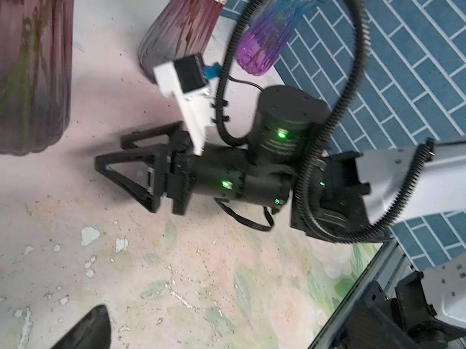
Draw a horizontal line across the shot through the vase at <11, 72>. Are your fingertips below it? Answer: yes
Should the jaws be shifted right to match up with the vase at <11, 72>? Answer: no
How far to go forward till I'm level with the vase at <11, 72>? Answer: 0.183 m
